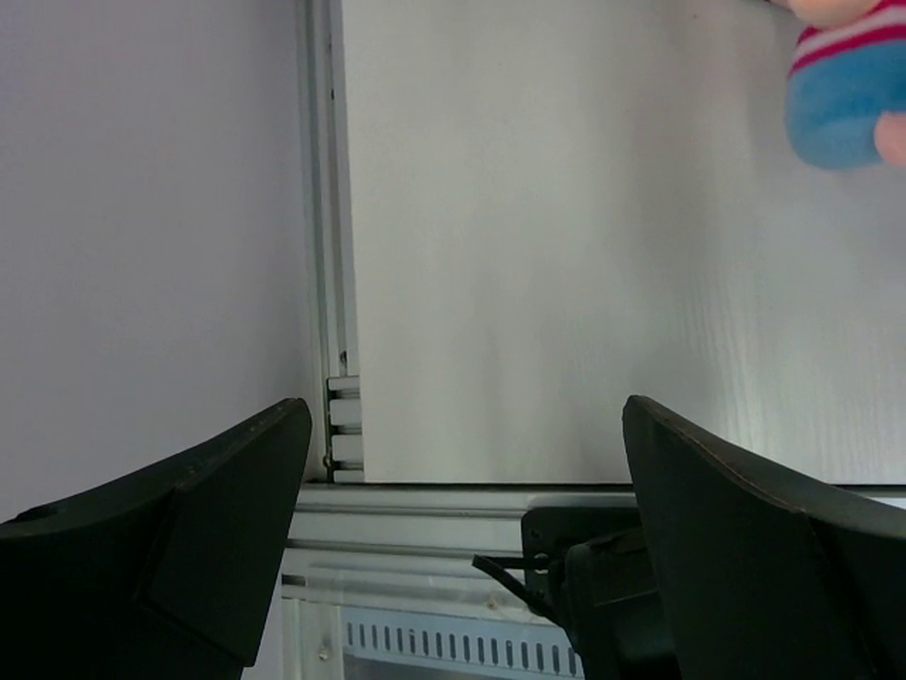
<question>how much further forward from the fingertips to the pink plush doll @ (847, 74)
A rough figure will do.</question>
<answer>Roughly 145 mm ahead of the tips.</answer>
<question>Which side would I find the pink plush doll @ (847, 74) on relative to my fingers, left or right?</question>
<answer>My answer: right.</answer>
